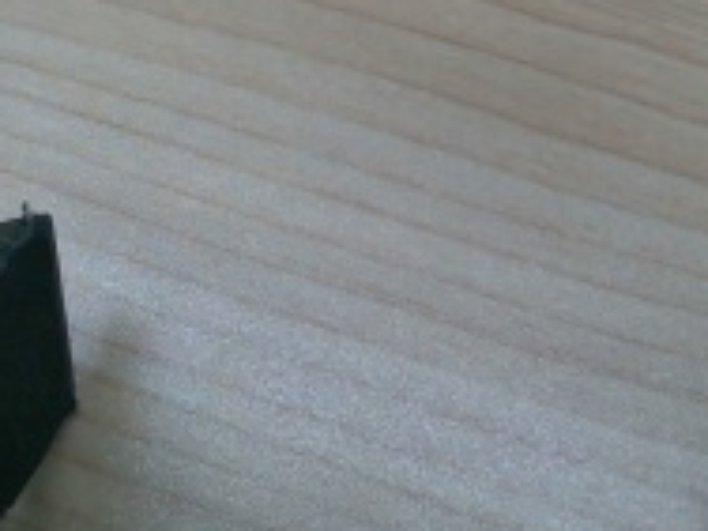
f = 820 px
Where along the depth axis is the spot at pixel (212,35), counting from the camera?
(A) 9.9 in
(B) 4.6 in
(C) 1.0 in
(D) 2.2 in
(B)
camera to the spot at pixel (62,521) distance pls
(A) 1.8 in
(B) 3.7 in
(B)
How far from the camera would you say the spot at pixel (649,404) is?
(A) 8.3 in
(B) 3.8 in
(B)
